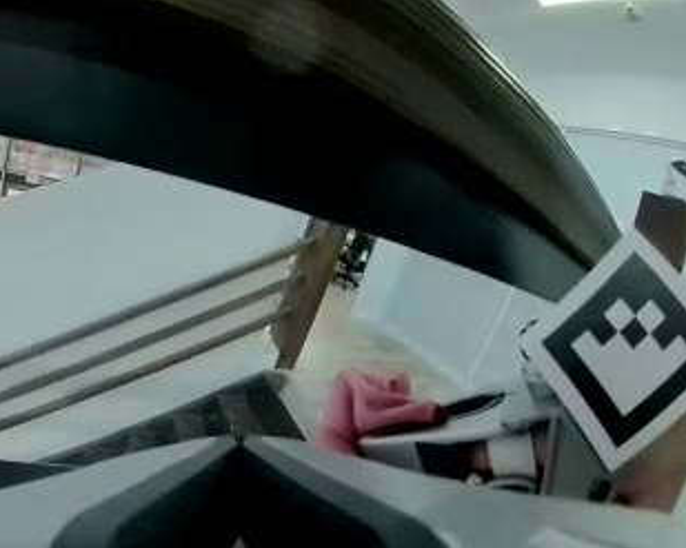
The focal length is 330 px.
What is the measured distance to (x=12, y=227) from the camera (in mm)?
911

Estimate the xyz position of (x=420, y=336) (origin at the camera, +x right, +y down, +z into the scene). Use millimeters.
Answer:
(729, 568, 3193)

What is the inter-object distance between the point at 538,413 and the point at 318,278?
156.7 centimetres

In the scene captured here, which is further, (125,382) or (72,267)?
(125,382)

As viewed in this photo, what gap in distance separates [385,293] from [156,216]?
256.4 centimetres

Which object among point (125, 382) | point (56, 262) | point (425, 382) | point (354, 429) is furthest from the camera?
point (425, 382)

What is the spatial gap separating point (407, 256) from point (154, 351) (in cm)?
263.3

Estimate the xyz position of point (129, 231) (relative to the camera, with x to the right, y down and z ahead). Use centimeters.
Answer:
(-88.0, -18.7, 120.7)

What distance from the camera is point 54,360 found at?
3.698 ft

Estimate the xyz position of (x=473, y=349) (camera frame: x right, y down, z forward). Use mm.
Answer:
(1097, 609, 2821)

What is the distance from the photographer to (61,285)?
1.084 m

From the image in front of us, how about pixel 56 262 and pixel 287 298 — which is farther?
pixel 287 298

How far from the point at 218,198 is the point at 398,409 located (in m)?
1.385

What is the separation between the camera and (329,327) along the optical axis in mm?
2856

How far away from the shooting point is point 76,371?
3.914ft

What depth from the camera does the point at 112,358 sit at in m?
1.278

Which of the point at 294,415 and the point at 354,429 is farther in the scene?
the point at 294,415

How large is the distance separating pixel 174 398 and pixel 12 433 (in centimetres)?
91.4

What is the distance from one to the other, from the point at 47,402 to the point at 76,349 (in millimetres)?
362

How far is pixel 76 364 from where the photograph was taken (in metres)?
1.191

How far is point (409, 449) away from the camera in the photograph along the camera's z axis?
186 mm

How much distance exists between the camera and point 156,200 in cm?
123.8

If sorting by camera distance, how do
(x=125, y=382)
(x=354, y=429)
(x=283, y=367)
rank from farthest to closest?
1. (x=283, y=367)
2. (x=125, y=382)
3. (x=354, y=429)
